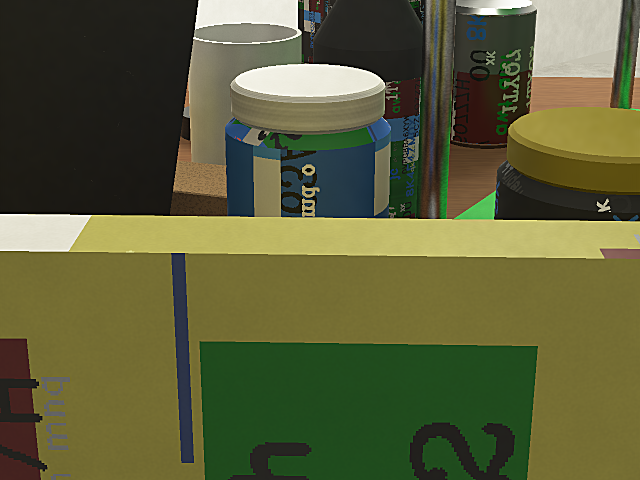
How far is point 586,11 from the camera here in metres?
5.28

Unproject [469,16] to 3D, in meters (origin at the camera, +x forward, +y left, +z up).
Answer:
(0.848, -0.113, 0.170)

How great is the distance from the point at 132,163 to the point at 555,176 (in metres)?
0.24

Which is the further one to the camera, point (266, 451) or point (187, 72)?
point (187, 72)

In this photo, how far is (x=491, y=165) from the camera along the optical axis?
0.84m

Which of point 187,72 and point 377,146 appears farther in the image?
point 187,72

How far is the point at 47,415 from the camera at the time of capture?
0.714 feet

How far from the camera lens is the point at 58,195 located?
21.77 inches

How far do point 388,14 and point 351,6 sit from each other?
2.2cm

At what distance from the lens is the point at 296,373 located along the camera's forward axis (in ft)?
0.70

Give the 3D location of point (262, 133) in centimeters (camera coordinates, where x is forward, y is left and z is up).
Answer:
(43.9, 2.3, 4.2)

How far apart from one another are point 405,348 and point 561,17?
516.3 cm

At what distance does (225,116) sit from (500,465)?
56.3 cm

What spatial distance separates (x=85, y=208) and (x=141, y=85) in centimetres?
7.1

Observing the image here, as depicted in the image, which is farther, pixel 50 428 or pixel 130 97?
pixel 130 97

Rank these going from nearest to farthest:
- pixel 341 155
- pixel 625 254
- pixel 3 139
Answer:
pixel 625 254 → pixel 341 155 → pixel 3 139

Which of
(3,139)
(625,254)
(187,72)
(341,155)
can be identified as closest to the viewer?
(625,254)

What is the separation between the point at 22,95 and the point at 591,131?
25.2 cm

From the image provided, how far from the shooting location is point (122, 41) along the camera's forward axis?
0.53 meters

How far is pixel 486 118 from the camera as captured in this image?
0.87 meters

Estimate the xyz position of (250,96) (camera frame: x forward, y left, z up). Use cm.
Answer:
(43.6, 2.7, 5.6)

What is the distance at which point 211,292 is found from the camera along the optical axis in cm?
20.7

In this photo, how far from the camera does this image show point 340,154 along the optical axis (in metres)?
0.43
